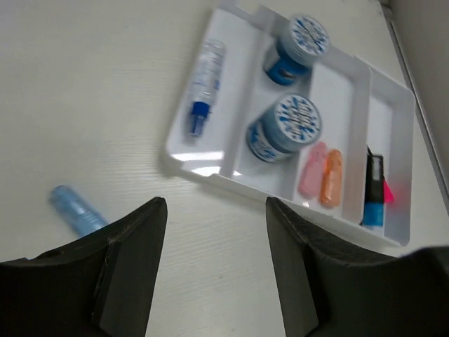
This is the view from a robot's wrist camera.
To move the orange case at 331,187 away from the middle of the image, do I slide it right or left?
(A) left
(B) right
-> B
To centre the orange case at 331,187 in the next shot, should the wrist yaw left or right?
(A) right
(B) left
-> A
